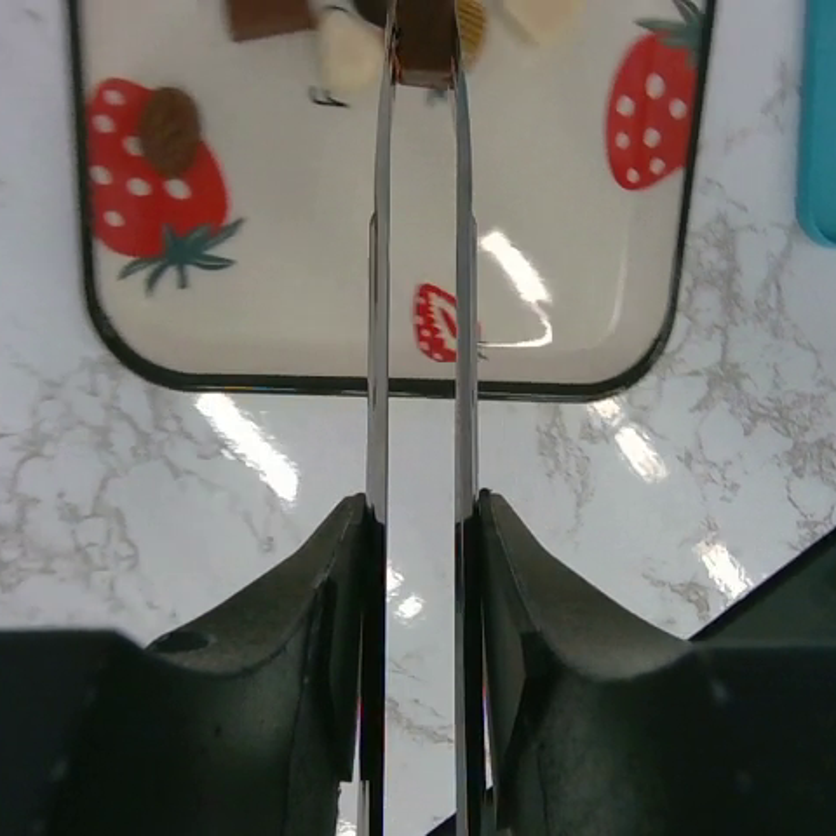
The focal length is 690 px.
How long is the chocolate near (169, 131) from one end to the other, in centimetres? 3.5cm
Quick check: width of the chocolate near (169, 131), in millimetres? 25mm
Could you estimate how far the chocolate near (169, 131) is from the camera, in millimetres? 282mm
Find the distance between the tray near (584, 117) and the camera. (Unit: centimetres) 30.8cm
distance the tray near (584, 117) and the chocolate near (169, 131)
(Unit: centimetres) 18.1cm
